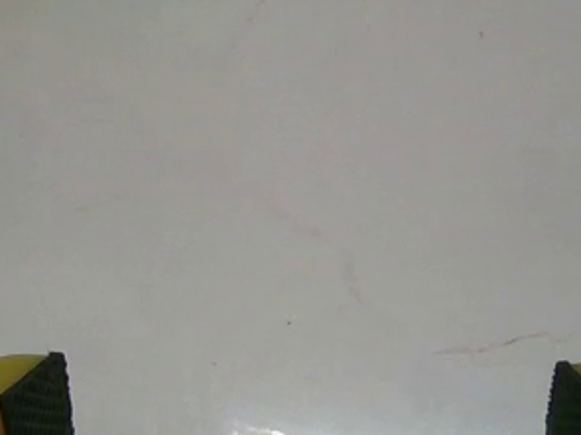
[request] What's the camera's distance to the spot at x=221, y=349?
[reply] 31.8 centimeters
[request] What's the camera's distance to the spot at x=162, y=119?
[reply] 31.6 centimeters
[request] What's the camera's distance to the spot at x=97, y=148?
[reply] 33.3 centimeters
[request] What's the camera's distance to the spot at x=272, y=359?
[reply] 30.8 centimeters
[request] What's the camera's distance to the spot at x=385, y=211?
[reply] 28.0 centimeters
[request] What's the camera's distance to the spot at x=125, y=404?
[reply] 34.2 centimeters
